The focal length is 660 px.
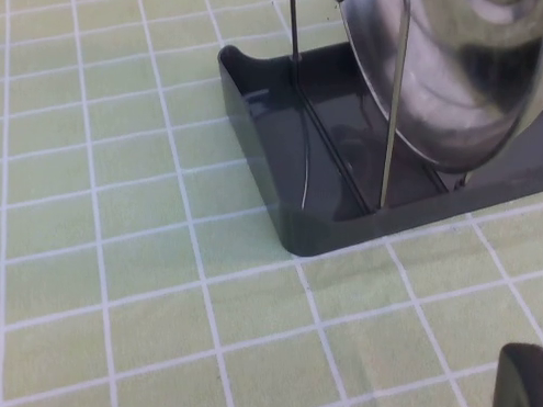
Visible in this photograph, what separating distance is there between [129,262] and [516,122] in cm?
20.7

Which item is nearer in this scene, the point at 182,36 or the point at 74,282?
the point at 74,282

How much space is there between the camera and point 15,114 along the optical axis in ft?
1.481

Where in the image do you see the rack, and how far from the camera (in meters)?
[273, 138], 0.419 meters

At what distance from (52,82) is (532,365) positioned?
436 millimetres

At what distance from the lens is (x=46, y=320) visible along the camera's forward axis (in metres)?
0.336

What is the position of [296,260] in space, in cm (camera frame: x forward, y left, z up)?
(35.1, -1.3, -3.0)

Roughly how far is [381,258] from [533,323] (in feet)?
0.265

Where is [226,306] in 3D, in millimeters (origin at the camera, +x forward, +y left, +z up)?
(334, 23, -52)

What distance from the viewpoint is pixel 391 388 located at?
0.976 ft

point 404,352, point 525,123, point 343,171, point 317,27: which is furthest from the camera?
point 317,27

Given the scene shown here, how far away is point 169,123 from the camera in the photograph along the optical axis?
437mm

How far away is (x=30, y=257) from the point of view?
0.365 metres

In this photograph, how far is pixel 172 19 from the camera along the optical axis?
20.54 inches

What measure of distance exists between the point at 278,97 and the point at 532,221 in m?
0.181

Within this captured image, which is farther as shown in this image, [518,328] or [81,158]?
[81,158]

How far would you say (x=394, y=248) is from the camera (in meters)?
0.353

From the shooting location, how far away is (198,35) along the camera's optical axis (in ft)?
1.655
